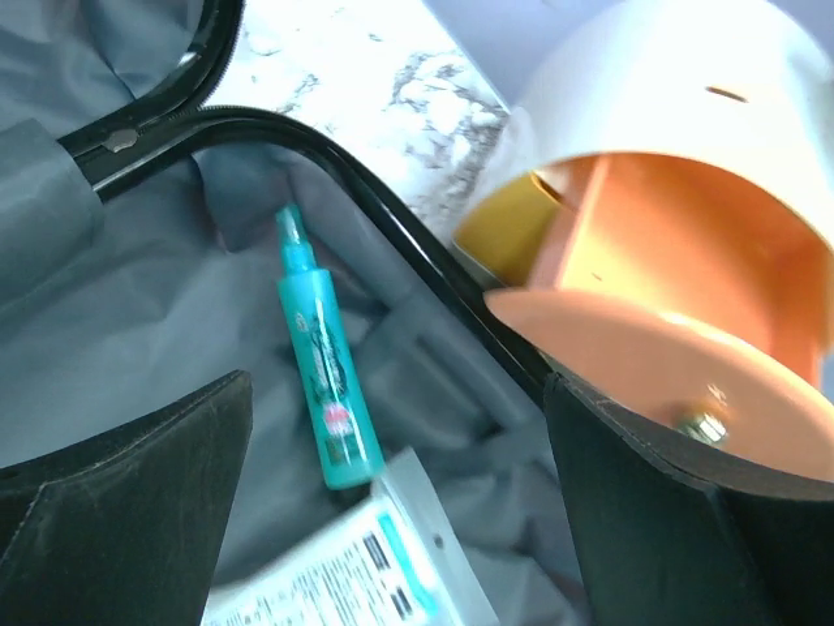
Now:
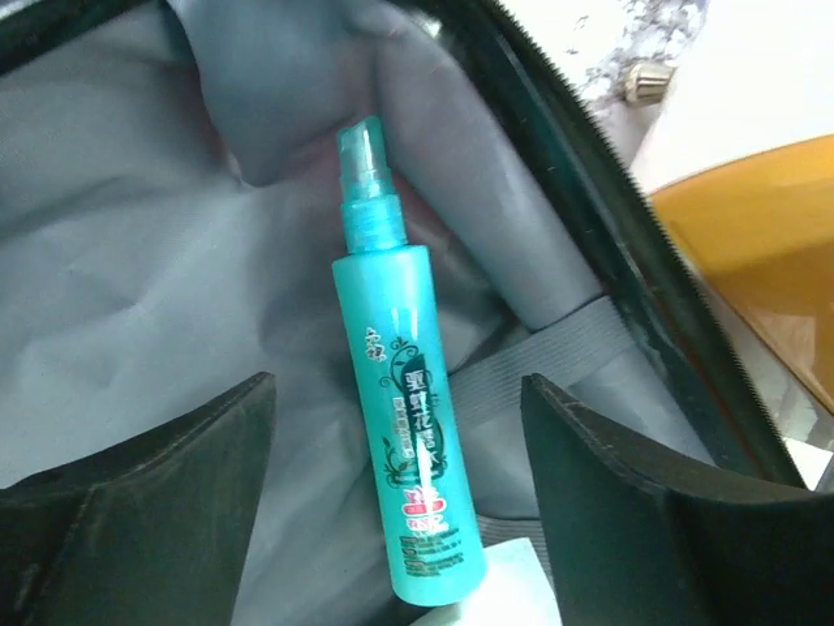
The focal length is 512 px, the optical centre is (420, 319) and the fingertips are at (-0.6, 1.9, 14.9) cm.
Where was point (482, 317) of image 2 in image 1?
[370, 312]
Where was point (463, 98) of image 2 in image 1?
[333, 188]
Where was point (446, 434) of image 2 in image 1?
[347, 372]
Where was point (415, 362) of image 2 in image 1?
[324, 330]
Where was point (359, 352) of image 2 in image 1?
[293, 328]
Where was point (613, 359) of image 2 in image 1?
[436, 319]
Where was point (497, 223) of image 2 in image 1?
[361, 251]
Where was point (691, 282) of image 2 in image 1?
[466, 271]
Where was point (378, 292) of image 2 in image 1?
[301, 293]
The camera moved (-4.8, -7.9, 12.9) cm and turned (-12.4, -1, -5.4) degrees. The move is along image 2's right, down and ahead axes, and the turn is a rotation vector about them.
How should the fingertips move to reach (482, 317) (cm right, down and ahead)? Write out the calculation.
Same point in image 1: (370, 312)
Lens distortion: small
Without the rotation = (370, 312) rotated by (12.4, 1, 5.4) degrees = (384, 195)
Shift in y = 195 - 317 = -122 px
Pixels from centre = 195 - 319 = -124 px
Depth = (focal length * move down - pixels from centre * move ahead) / shift = (512 * (-7.9) - (-124) * 12.9) / (-122) = (-4044.8 - (-1599.6)) / (-122) = -2445.2 / (-122) = 20.0 cm
Right of the camera = (x - centre x) * depth / focal length = (482 - 420) * 20.0 / 512 = 2.4 cm
Down from the camera = (y - centre y) * depth / focal length = (317 - 319) * 20.0 / 512 = -0.1 cm
Offset = (right, down, depth) - fingertips = (2.4, -0.1, 20.0) - (-0.6, 1.9, 14.9) = (3.0, -2.0, 5.1) cm
Would closing now pinch that exact spot? no
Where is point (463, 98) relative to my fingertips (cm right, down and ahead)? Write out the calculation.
Same point in image 1: (333, 188)
Lens distortion: small
Without the rotation = (333, 188) rotated by (12.4, 1, 5.4) degrees = (354, 53)
Shift in x = 354 - 463 = -109 px
Pixels from centre = 354 - 420 = -66 px
Depth = (focal length * move right - pixels from centre * move ahead) / shift = (512 * (-4.8) - (-66) * 12.9) / (-109) = (-2457.6 - (-851.4)) / (-109) = -1606.2 / (-109) = 14.7 cm
Right of the camera = (x - centre x) * depth / focal length = (463 - 420) * 14.7 / 512 = 1.2 cm
Down from the camera = (y - centre y) * depth / focal length = (98 - 319) * 14.7 / 512 = -6.3 cm
Offset = (right, down, depth) - fingertips = (1.2, -6.3, 14.7) - (-0.6, 1.9, 14.9) = (1.8, -8.2, -0.2) cm
Would closing now pinch that exact spot? no
